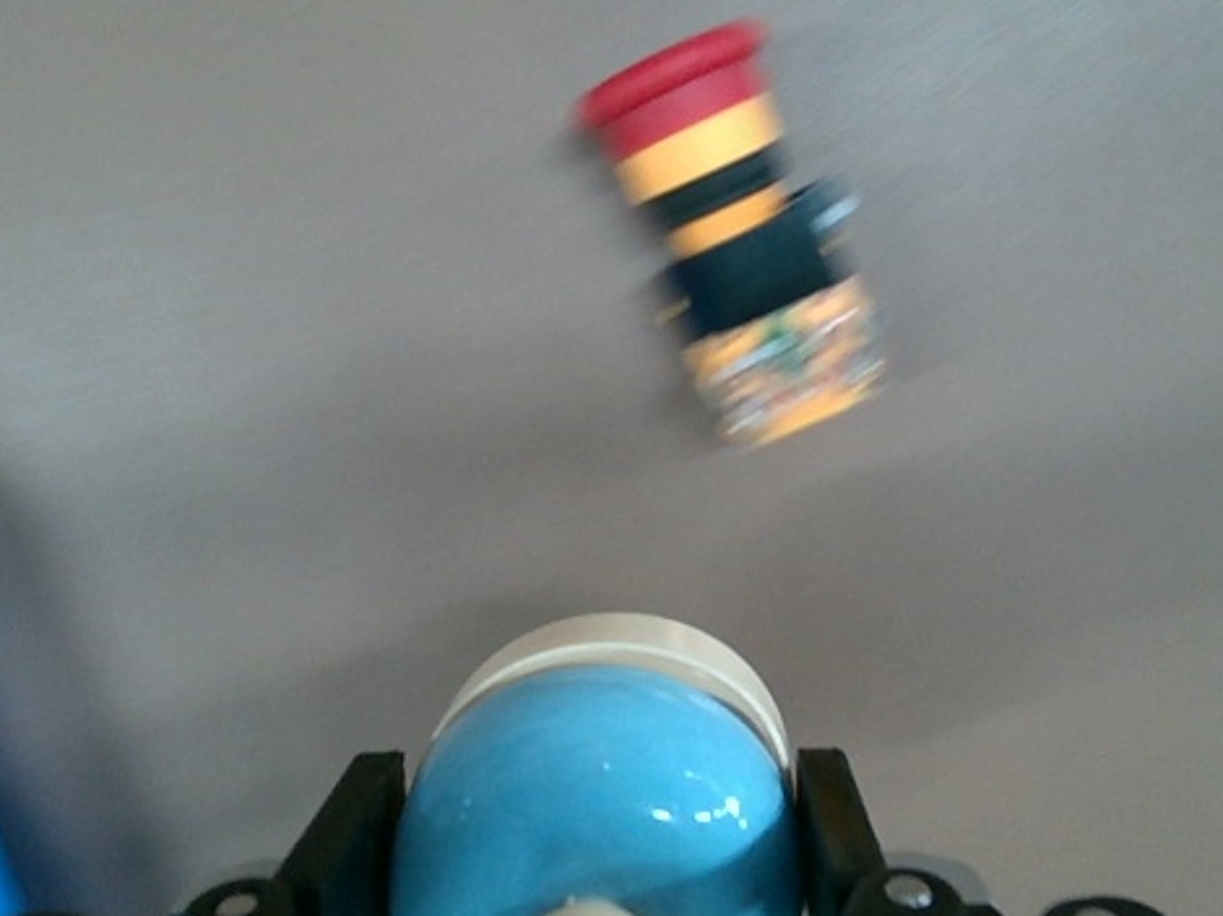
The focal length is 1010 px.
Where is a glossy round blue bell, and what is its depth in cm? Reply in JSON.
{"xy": [597, 888], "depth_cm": 12.2}
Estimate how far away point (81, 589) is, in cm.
23.9
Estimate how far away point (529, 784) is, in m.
0.127
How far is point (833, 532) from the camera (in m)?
0.231
